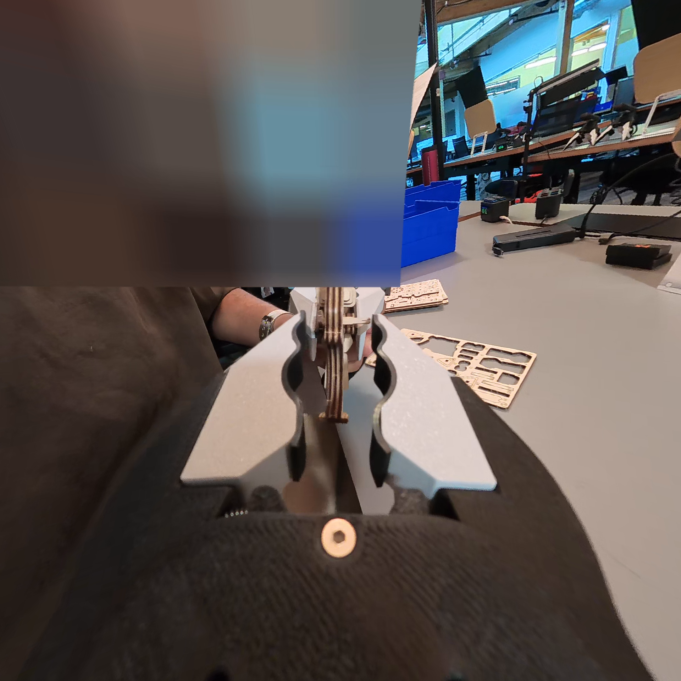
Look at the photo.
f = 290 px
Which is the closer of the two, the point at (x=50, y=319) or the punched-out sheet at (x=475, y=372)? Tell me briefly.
The point at (x=50, y=319).

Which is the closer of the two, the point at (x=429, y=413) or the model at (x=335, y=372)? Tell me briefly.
The point at (x=429, y=413).

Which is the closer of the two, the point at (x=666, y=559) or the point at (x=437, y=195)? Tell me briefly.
The point at (x=666, y=559).

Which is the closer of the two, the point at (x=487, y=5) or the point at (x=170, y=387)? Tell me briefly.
The point at (x=170, y=387).

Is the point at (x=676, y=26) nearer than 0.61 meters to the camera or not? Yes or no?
no

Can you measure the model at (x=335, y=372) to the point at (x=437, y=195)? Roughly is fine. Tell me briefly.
~0.93 meters

